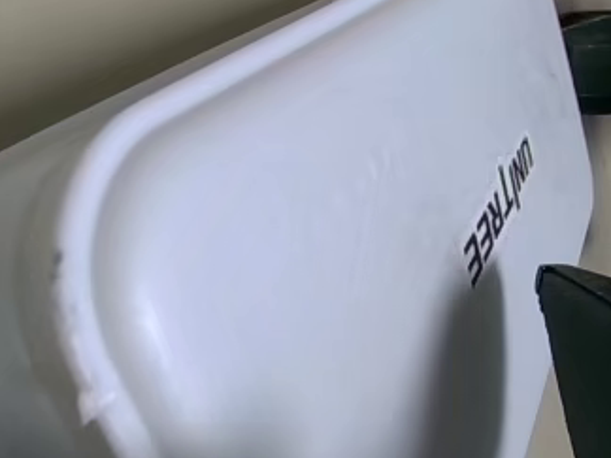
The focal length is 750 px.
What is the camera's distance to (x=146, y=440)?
0.217 feet

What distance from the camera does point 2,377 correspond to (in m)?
0.07

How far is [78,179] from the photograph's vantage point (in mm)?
68

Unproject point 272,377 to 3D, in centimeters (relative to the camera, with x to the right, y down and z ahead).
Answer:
(-0.4, 1.6, 7.8)

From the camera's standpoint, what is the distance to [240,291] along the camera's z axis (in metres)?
0.08

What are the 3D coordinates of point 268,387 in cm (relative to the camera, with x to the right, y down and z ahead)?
(-0.4, 1.7, 7.7)

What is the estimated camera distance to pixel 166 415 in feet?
0.22

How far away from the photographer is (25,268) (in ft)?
0.22

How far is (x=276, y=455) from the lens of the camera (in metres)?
0.08

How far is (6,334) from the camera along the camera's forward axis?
0.07 m

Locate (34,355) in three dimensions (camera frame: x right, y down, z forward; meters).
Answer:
(-0.025, 0.012, 0.067)

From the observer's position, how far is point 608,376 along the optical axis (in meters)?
0.10
